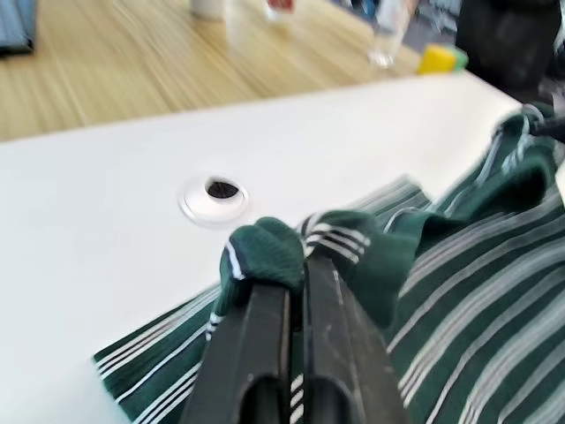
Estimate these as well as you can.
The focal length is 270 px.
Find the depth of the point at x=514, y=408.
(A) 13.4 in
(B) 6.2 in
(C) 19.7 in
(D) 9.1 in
(B)
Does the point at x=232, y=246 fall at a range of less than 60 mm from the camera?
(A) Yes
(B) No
(B)
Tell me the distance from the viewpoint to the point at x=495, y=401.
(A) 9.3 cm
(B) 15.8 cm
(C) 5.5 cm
(B)
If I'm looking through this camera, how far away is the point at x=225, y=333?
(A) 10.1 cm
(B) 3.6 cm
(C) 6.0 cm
(C)
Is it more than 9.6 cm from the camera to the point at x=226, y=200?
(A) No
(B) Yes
(B)
